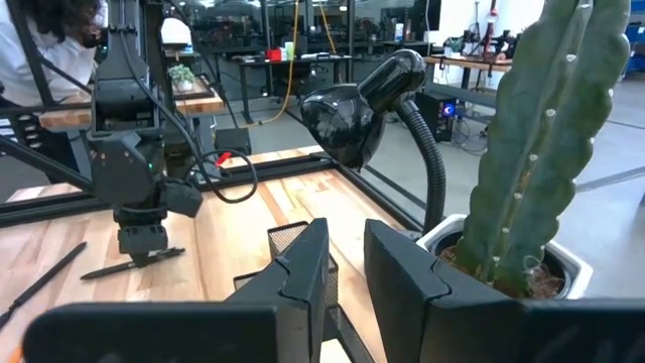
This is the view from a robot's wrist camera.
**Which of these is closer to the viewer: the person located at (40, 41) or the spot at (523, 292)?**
the spot at (523, 292)

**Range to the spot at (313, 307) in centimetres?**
6 cm

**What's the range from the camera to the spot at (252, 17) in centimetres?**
393 cm

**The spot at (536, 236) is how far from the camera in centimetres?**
25 cm

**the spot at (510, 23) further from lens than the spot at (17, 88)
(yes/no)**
yes

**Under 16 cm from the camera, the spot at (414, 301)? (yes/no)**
yes

